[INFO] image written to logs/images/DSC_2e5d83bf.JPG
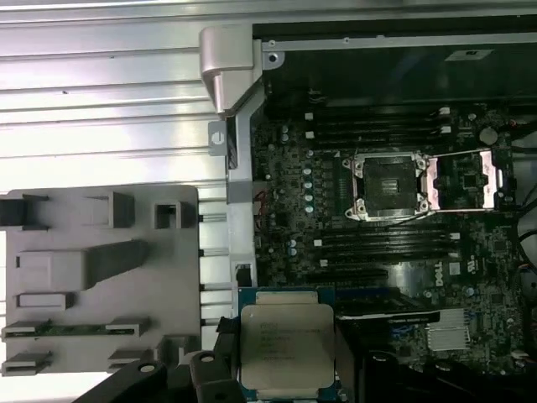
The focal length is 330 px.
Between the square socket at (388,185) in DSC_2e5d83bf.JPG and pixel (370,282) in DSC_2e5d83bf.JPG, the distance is eleven centimetres.
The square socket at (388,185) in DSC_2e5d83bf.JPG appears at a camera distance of thirty-seven centimetres.
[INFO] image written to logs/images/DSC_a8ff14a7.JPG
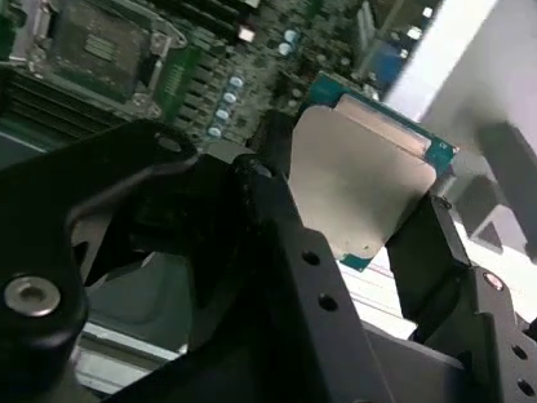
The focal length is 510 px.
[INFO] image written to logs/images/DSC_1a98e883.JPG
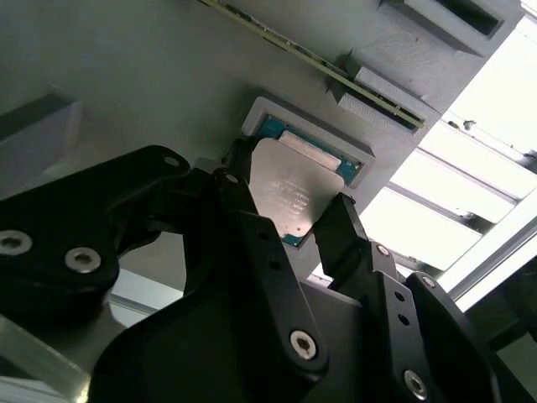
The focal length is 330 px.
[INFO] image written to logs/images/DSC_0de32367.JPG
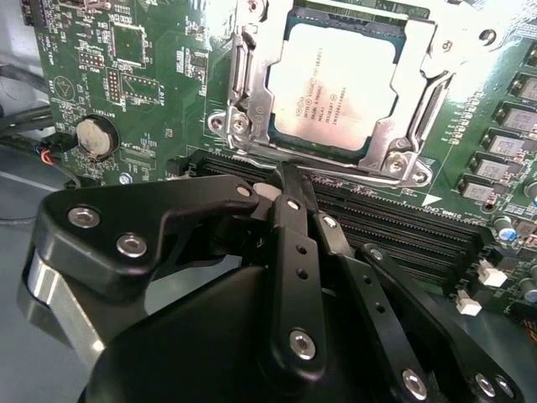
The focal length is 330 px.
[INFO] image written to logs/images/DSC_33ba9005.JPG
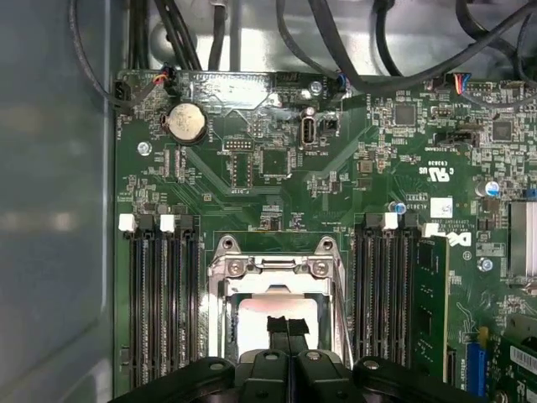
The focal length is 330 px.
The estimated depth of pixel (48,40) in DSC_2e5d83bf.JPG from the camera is thirty-nine centimetres.
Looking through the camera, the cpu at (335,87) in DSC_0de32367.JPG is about thirteen centimetres away.
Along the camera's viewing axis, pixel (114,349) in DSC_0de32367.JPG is five centimetres out.
